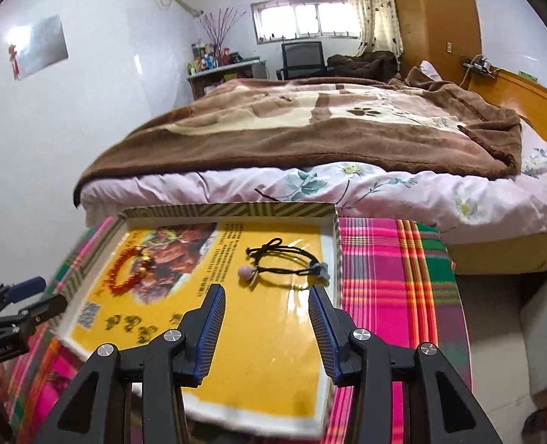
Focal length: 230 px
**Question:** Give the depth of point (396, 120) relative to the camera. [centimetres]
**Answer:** It's about 71.5 cm away.

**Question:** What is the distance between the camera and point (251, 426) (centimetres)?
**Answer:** I'd say 12.3 cm.

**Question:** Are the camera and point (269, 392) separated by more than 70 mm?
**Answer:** Yes.

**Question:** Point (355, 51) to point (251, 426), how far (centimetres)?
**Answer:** 274.2 cm

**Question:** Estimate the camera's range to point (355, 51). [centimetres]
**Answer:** Roughly 184.2 cm.

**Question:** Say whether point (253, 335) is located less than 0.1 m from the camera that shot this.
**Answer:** No.

